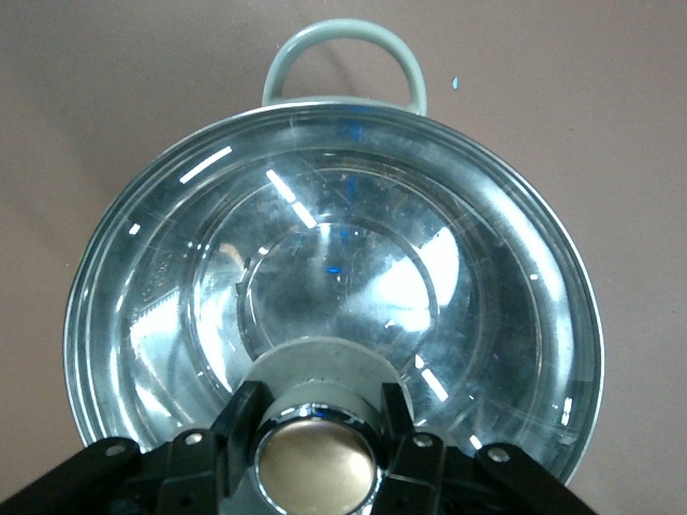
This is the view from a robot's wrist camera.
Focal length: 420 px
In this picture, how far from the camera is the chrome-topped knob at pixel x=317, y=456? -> 0.131 m
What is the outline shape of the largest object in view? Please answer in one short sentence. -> The largest object has a round outline.
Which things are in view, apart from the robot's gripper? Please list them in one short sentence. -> A pot with a pale green handle and a clear lid with a metal-topped knob are in view on a brown surface.
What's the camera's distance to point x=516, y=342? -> 0.200 m
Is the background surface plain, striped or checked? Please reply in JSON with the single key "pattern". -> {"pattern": "plain"}
